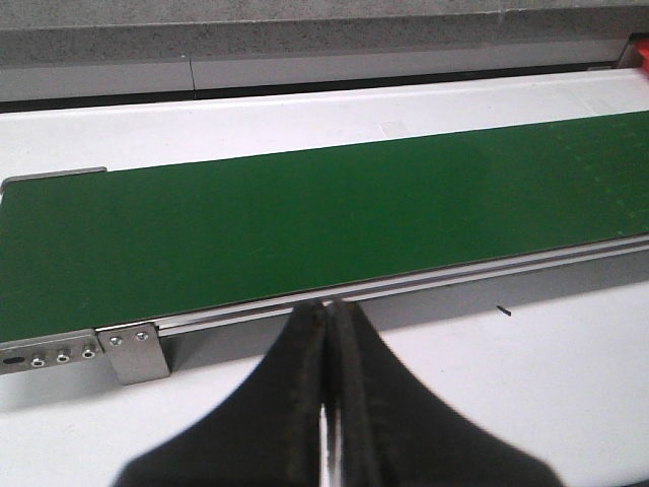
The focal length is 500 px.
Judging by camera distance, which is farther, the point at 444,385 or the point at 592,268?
the point at 592,268

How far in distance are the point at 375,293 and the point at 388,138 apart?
0.267 meters

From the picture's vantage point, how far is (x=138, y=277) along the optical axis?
336 mm

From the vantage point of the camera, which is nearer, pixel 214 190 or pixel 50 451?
pixel 50 451

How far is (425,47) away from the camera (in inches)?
23.98

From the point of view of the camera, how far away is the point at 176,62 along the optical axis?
567 millimetres

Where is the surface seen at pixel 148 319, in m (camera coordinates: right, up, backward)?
(-0.111, -0.062, -0.314)

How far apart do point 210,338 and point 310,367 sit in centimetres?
31.5

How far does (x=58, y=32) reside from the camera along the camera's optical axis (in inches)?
20.02

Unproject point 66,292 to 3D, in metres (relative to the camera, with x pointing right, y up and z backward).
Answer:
(-0.167, -0.046, -0.324)

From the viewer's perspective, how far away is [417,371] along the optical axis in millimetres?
374

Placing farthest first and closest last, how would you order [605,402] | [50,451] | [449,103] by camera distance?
[449,103], [605,402], [50,451]

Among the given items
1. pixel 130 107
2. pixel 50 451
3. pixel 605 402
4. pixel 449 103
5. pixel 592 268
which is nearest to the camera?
pixel 50 451

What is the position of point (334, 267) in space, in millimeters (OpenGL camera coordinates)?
(6, -33, -350)

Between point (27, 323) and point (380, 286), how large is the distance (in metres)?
0.225

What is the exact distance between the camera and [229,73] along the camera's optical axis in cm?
59.3

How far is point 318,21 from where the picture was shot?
0.554 meters

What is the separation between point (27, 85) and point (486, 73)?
560 millimetres

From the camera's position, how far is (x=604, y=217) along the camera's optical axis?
0.398 metres

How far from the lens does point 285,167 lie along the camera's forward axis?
1.390 ft

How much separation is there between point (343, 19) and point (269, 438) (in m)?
0.556

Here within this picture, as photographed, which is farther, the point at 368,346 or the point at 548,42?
the point at 548,42

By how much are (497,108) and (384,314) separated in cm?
34.9
